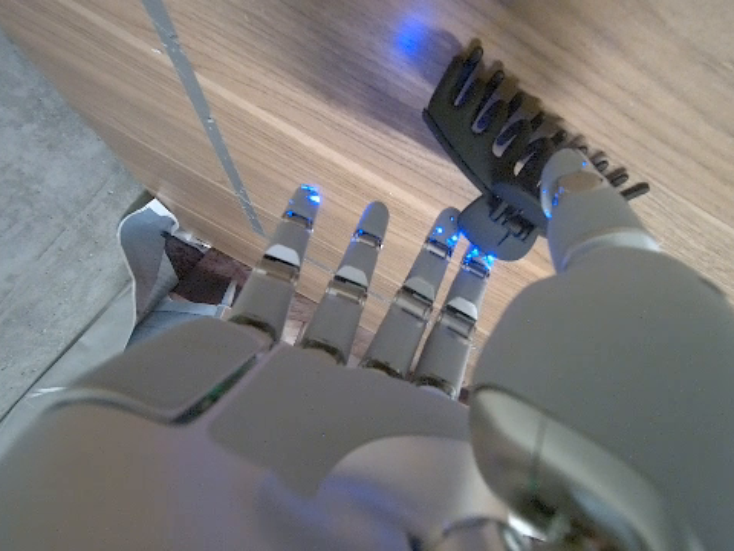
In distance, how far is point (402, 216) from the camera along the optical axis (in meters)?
0.28

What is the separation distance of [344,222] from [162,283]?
0.50 meters

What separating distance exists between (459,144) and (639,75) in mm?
68

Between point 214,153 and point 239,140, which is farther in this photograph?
point 214,153

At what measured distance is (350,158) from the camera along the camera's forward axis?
25.0 cm

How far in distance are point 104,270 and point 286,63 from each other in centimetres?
58.9

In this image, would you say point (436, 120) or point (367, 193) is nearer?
point (436, 120)

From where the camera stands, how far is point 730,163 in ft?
0.40

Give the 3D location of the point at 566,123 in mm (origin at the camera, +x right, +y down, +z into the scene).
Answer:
(89, -63, 144)

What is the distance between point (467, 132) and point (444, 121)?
11 mm

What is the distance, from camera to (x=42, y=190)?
0.47 metres

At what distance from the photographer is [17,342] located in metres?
0.55

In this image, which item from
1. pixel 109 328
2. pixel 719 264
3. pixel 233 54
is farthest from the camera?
pixel 109 328

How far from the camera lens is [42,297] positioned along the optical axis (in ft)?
1.80

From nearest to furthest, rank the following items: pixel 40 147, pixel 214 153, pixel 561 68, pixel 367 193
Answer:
pixel 561 68 → pixel 367 193 → pixel 214 153 → pixel 40 147

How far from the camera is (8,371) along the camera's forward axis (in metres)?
0.55

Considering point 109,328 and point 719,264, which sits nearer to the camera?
point 719,264

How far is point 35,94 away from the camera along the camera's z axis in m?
0.42

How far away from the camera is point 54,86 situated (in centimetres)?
41.6

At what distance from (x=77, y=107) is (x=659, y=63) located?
55.6 cm

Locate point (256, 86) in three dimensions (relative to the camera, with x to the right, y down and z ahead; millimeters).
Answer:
(-71, -115, 237)

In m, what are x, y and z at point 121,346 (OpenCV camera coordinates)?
(-0.407, 0.112, 0.620)

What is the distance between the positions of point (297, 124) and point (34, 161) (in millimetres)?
393
